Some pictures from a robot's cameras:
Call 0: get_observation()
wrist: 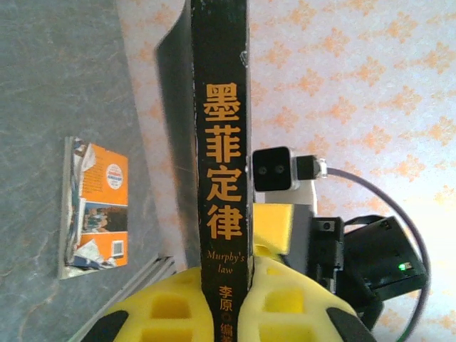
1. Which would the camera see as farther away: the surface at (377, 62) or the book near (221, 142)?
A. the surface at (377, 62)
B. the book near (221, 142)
A. the surface at (377, 62)
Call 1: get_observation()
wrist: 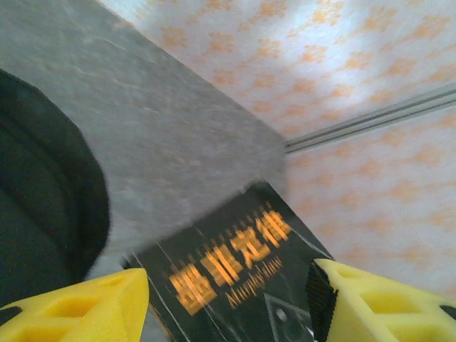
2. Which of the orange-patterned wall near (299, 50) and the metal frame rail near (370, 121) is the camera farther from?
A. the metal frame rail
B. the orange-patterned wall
A. the metal frame rail
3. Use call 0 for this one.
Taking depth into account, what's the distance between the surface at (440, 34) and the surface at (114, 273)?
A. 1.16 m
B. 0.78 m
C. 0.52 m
B. 0.78 m
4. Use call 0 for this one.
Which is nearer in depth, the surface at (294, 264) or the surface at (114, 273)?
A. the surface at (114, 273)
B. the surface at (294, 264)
B. the surface at (294, 264)
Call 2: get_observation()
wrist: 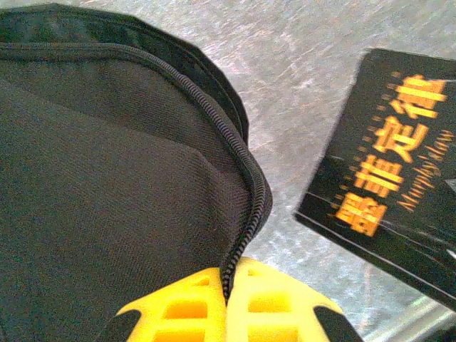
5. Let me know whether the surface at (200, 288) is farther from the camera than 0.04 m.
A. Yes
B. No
A. Yes
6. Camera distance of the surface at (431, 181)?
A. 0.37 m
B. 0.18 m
B. 0.18 m
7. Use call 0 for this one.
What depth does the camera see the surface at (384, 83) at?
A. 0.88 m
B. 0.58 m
B. 0.58 m
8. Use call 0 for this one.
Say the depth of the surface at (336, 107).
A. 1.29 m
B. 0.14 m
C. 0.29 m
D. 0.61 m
D. 0.61 m
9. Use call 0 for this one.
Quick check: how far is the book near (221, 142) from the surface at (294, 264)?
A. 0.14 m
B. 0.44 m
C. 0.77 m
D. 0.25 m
A. 0.14 m
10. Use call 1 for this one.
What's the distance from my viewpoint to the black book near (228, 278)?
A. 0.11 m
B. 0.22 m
B. 0.22 m
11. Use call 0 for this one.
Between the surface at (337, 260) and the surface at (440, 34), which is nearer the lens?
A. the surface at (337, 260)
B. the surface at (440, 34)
A. the surface at (337, 260)
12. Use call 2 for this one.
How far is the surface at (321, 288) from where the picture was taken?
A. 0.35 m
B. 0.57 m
A. 0.35 m
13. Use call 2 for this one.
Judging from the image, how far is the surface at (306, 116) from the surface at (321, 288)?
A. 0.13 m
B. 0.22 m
B. 0.22 m
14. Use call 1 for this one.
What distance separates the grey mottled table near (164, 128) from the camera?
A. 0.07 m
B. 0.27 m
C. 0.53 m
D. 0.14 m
C. 0.53 m
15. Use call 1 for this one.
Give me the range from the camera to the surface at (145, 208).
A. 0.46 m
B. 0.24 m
A. 0.46 m
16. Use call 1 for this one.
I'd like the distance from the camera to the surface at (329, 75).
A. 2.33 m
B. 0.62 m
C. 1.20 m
B. 0.62 m
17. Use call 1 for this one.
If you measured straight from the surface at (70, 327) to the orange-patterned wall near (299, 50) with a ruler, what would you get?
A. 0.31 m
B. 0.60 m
B. 0.60 m
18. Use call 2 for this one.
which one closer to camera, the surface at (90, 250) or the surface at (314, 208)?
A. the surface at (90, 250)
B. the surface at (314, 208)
A. the surface at (90, 250)
